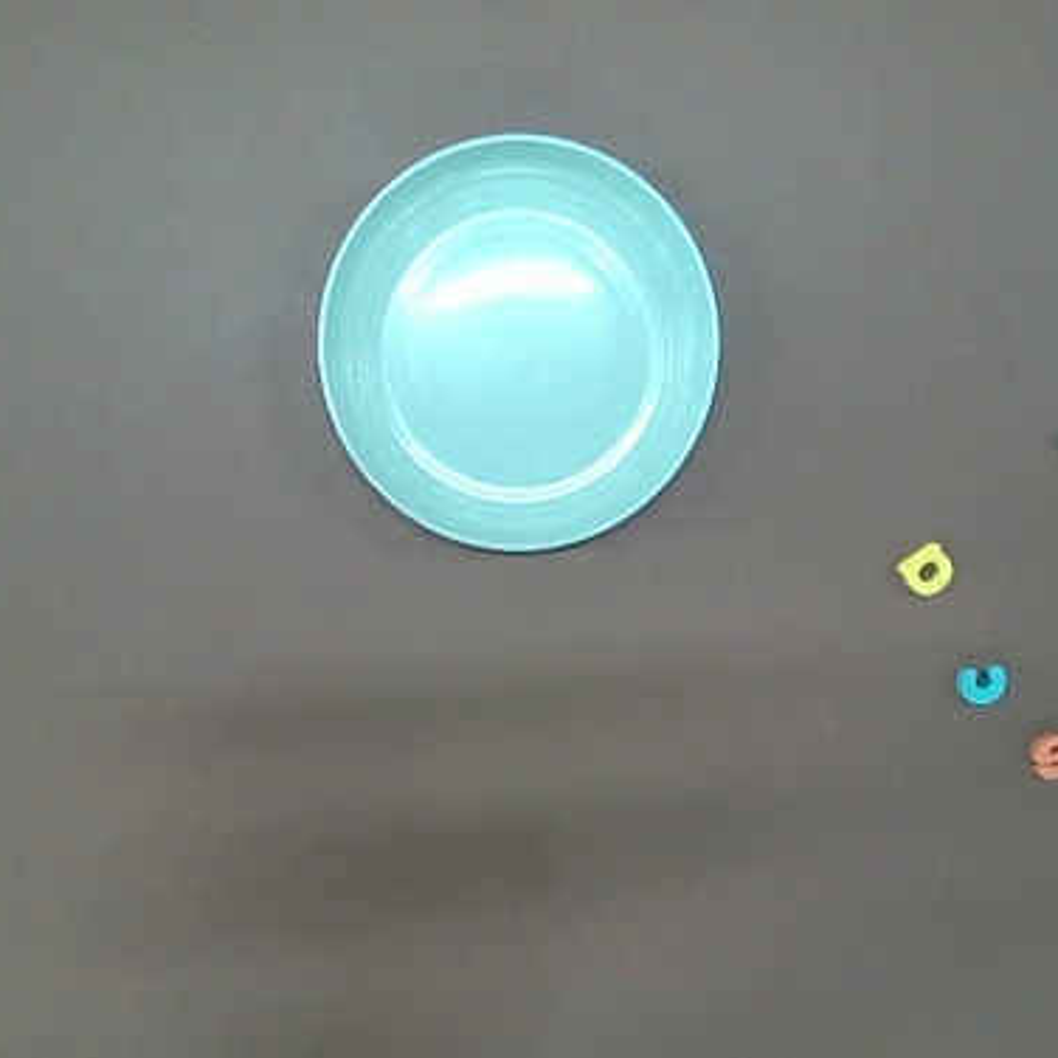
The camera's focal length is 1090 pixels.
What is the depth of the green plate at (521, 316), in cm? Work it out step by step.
Real size ≈ 19.8 cm
Opposite edges: (519, 136), (519, 550)
Apparent size = 550 - 136 = 414 px
Distance from the camera = focal length * real size / apparent size = 1090 * 19.8 / 414 = 52.1 cm
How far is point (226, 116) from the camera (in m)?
0.53
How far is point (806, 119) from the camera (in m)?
0.54
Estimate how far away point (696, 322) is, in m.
0.54
